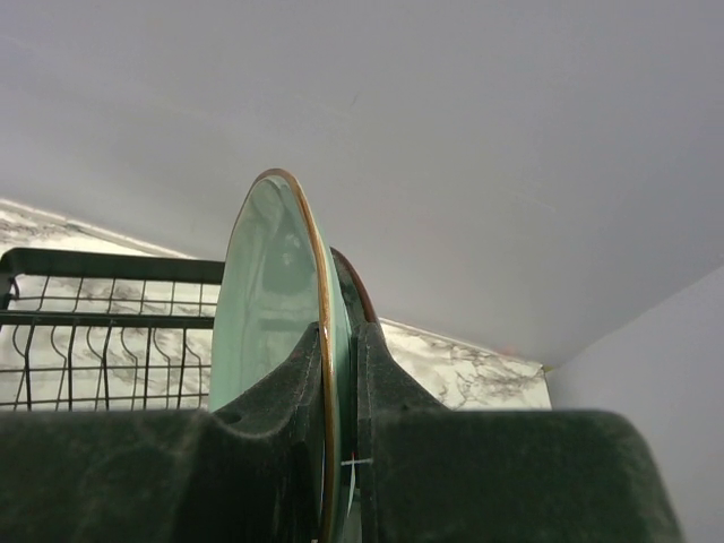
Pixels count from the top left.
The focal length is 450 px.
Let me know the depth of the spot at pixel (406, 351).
71.2 cm
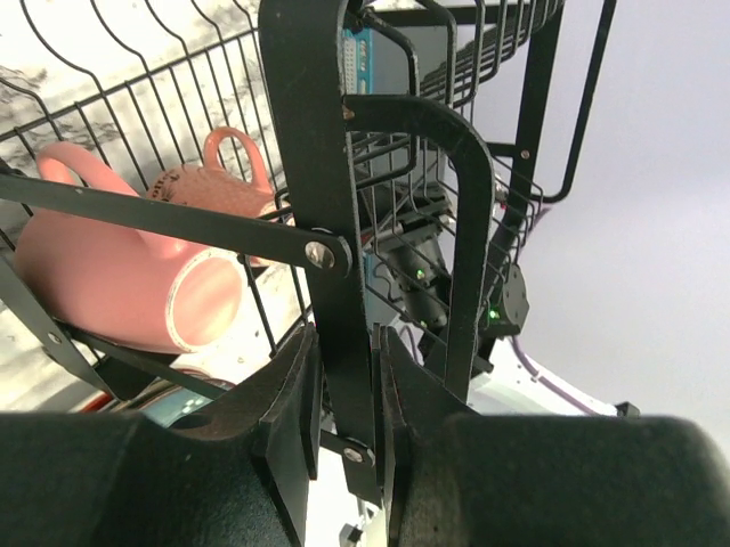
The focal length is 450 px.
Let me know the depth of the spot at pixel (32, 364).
28.7 cm
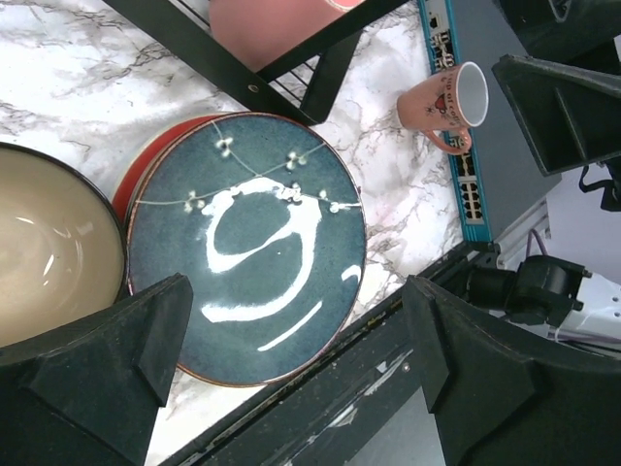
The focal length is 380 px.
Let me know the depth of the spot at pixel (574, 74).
20.5 cm
